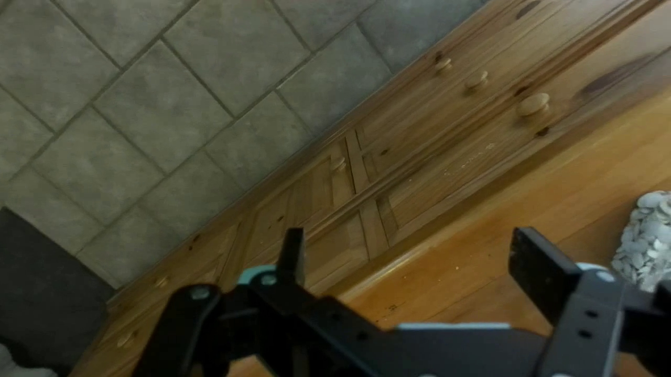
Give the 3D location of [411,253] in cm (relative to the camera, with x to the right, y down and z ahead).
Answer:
(7.7, 6.6, 40.2)

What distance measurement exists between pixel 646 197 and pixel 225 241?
89.7 centimetres

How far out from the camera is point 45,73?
3.670 ft

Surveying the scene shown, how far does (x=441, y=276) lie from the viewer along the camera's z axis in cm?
41.3

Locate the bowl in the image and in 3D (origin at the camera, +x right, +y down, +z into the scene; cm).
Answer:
(645, 244), at (30.5, 5.3, 38.3)

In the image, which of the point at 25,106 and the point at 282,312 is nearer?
the point at 282,312

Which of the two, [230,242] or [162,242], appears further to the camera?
[162,242]

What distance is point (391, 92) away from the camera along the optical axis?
104.2 centimetres

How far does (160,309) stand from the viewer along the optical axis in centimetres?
93.4

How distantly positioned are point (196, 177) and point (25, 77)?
0.547 metres

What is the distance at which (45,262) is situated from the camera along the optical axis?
1.340 metres

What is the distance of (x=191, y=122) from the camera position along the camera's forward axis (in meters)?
1.199

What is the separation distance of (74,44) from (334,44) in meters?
0.738

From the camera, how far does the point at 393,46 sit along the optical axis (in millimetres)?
1124

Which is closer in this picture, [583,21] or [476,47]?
[583,21]

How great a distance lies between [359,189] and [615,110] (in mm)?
414

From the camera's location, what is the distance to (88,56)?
1.108 meters

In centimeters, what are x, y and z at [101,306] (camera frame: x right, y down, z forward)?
(-87.5, 42.6, 142.2)
